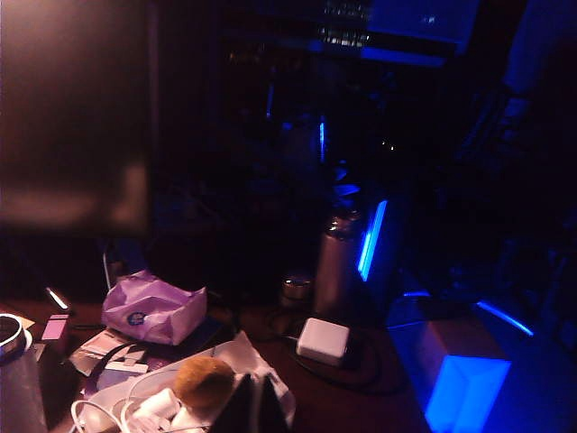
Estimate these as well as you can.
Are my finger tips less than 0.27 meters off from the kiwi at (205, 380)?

nope

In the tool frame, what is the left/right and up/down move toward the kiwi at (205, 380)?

left by 0.101 meters, then down by 0.323 meters

